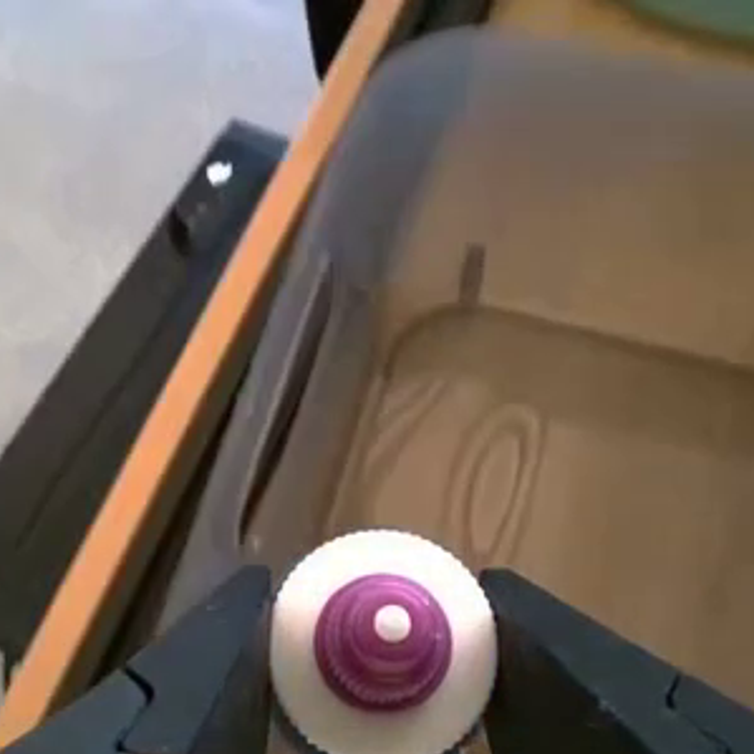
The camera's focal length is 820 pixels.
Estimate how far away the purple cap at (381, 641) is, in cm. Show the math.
True span ≈ 1.5 cm
Edges: (313, 641), (450, 641)
Span in pixels = 450 − 313 = 137 px
Distance from the camera = focal length × true span ÷ span in pixels = 820 × 1.5 ÷ 137 = 9.0 cm
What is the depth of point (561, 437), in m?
0.204
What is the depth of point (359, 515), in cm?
20.3
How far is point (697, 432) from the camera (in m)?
0.201
